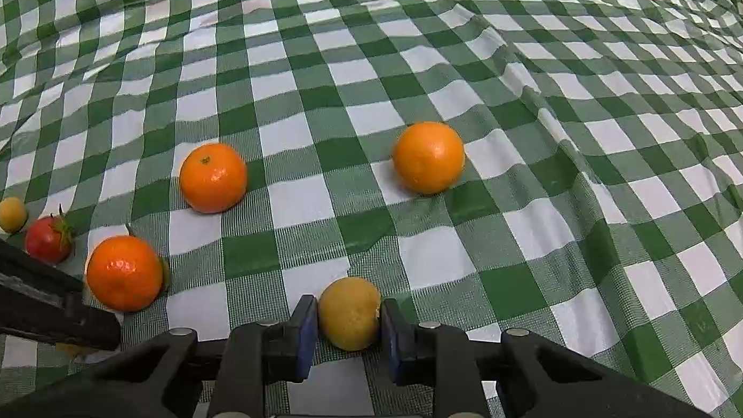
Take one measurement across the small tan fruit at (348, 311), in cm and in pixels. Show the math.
Real span ≈ 2.8 cm
Opposite edges: (347, 350), (350, 277)
Span in pixels = √((350 − 347)² + (350 − 277)²) = 73 px
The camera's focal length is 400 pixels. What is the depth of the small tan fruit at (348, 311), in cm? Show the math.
Distance from the camera = focal length × real span / span in pixels = 400 × 2.8 / 73 = 15.3 cm
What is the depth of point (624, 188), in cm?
21.3
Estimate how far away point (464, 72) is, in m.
0.289
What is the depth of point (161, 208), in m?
0.225
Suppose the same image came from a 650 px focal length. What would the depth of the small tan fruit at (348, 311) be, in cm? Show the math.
Distance from the camera = focal length × real span / span in pixels = 650 × 2.8 / 73 = 24.9 cm
